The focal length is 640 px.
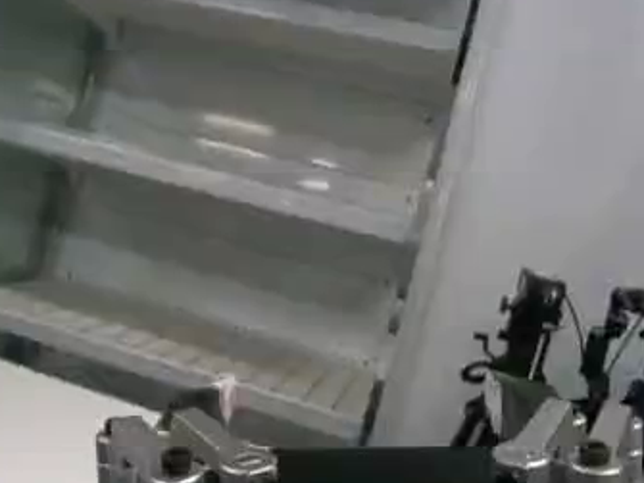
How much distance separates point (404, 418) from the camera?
5.209ft

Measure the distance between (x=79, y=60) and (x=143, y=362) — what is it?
2.664 feet

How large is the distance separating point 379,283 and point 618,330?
1.763 ft

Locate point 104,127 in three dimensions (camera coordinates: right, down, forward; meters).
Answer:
(-0.553, -0.288, 1.655)

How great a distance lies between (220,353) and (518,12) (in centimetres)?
110.4

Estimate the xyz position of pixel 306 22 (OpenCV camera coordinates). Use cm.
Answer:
(-2.8, -41.0, 120.6)

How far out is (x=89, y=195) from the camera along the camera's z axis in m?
1.647

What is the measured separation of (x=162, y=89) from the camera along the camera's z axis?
162.5 cm

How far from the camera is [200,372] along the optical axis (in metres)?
1.209

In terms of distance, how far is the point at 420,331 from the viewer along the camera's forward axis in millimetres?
1586

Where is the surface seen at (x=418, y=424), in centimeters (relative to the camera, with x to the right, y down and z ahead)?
(24.3, 46.0, 158.4)

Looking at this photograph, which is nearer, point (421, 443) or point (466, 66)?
point (466, 66)

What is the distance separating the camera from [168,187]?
160.5cm

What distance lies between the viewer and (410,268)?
101.5 cm

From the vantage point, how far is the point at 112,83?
1651mm

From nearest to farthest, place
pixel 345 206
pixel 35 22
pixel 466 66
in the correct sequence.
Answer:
1. pixel 466 66
2. pixel 345 206
3. pixel 35 22

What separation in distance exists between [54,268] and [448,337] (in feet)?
3.354

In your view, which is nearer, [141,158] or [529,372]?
[529,372]

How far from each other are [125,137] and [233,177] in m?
0.594

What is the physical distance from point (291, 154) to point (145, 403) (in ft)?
2.310

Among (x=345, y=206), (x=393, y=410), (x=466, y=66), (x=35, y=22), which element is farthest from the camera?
(x=393, y=410)

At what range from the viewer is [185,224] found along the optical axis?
5.230ft

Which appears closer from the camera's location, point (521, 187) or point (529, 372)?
point (529, 372)
